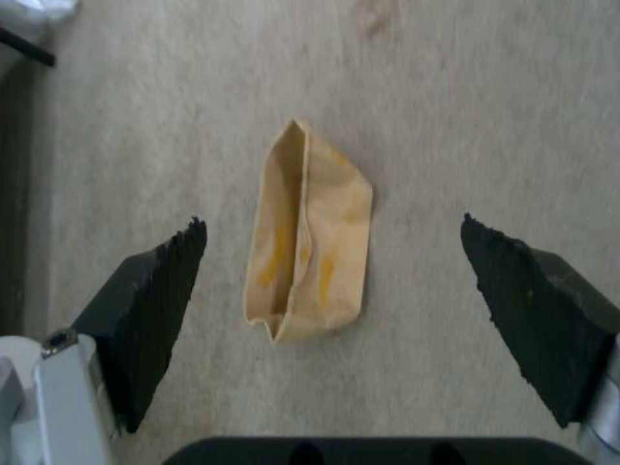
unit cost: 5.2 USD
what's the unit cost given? 5.2 USD
Of the point at (440, 155) and the point at (89, 134), which has the smaller depth? point at (440, 155)
So which is further, the crumpled brown paper bag at (310, 239) or the point at (26, 49)? point at (26, 49)
i need the depth for the point at (380, 378)
Measure in centimetres. Roughly is fine. 32
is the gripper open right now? Yes, its fingers are spread apart.
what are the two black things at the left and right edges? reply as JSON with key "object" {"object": "gripper fingers"}
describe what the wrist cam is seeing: A piece of crumpled brown paper, possibly a bag, with yellow-orange stains lies on a greyish floor-like surface. Black gripper fingers are open on either side of it, and a dark object is partly visible at the upper left.
